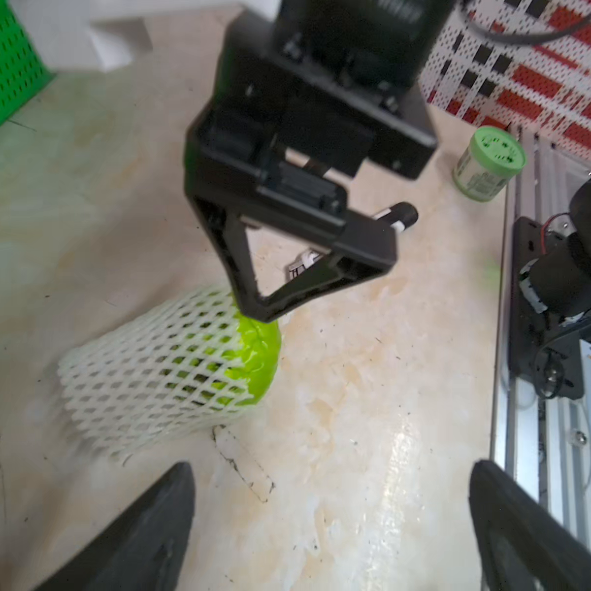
How long does the green can measure from end to end?
Judging from the image, the green can is about 8.4 cm long.
Give me the width of the green can, please.
The real width of the green can is roughly 5.9 cm.
